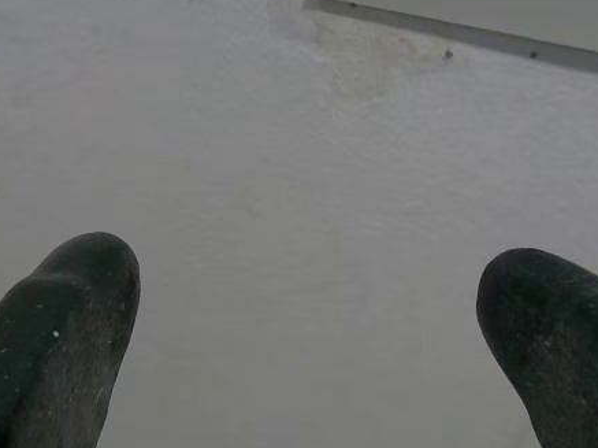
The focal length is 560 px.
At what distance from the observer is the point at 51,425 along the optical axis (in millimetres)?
65

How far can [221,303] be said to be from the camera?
416mm

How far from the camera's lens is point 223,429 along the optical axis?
1.570ft

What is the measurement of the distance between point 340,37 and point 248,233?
0.144m

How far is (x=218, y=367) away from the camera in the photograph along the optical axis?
446 millimetres

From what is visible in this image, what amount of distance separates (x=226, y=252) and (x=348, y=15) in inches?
6.97

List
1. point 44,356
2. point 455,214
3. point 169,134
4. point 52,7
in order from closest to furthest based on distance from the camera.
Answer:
point 44,356, point 52,7, point 169,134, point 455,214

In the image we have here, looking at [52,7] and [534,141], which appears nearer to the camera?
[52,7]

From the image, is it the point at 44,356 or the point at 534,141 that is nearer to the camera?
the point at 44,356

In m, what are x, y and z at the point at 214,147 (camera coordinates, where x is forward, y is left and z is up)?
(0.356, 0.054, 0.049)

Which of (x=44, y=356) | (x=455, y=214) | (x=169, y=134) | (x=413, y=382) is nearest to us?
(x=44, y=356)

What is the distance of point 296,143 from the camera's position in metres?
0.359

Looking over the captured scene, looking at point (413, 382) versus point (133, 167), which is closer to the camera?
point (133, 167)

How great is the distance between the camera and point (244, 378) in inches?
17.84

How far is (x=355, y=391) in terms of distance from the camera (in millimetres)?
468

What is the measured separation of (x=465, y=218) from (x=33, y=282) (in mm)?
356

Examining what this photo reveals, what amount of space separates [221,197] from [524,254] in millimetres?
289

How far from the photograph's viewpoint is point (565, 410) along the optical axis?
0.081 metres

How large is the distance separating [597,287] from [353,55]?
0.273 m

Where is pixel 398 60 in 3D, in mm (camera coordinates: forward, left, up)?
(338, -60, 98)

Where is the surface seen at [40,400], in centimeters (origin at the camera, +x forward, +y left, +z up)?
(6.1, 2.9, -2.0)

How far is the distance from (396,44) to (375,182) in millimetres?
91

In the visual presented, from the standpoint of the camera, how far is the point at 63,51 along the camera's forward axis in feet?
1.046
